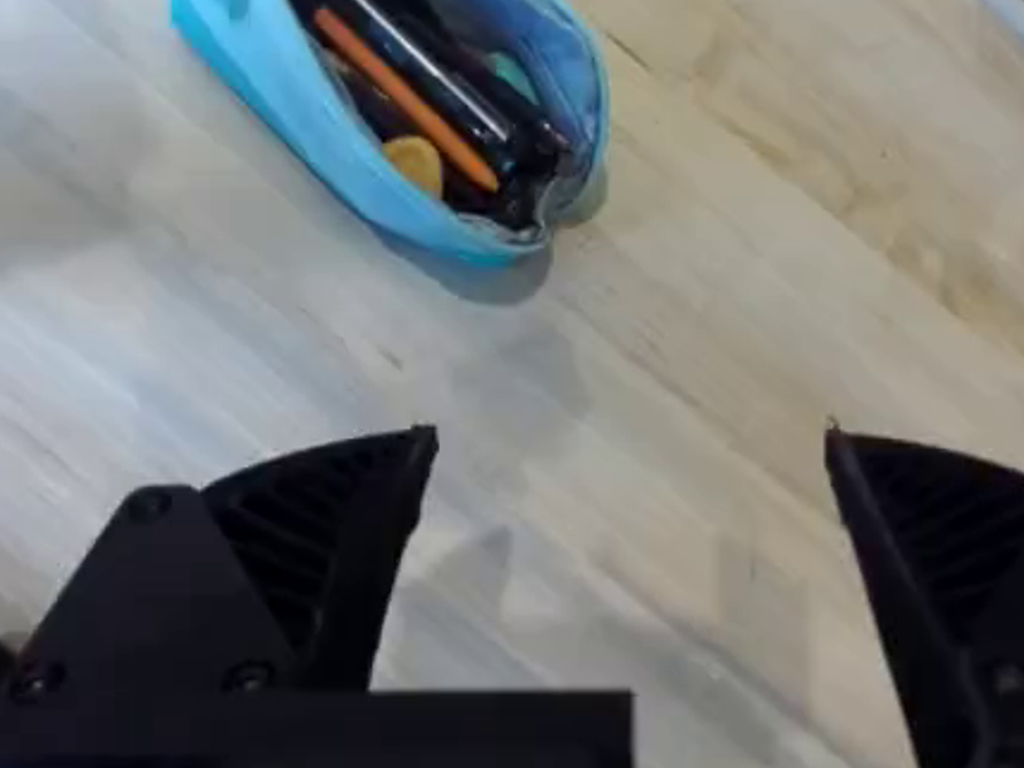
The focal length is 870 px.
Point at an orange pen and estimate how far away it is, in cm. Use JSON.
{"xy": [459, 153], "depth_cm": 41.1}
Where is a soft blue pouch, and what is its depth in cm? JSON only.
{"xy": [232, 13], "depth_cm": 39.8}
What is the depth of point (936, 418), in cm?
46.3
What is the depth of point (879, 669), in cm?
43.2
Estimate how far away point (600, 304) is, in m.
0.446
